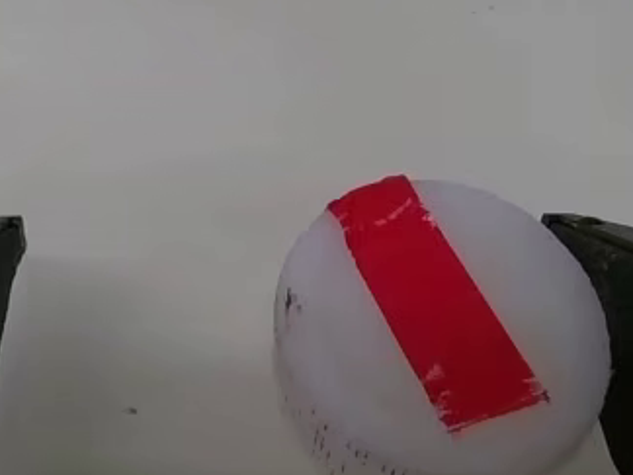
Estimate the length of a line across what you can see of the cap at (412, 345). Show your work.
Physical size ≈ 3.4 cm
Endpoints: (276, 345), (608, 345)
Apparent size = 608 − 276 = 332 px
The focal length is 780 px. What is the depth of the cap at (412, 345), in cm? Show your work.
Distance = focal length × physical size ÷ apparent size = 780 × 3.4 ÷ 332 = 8.0 cm
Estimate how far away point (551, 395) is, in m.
0.077
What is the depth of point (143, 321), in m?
0.094
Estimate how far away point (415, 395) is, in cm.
7.7
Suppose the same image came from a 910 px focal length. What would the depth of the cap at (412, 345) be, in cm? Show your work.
Distance = focal length × physical size ÷ apparent size = 910 × 3.4 ÷ 332 = 9.3 cm
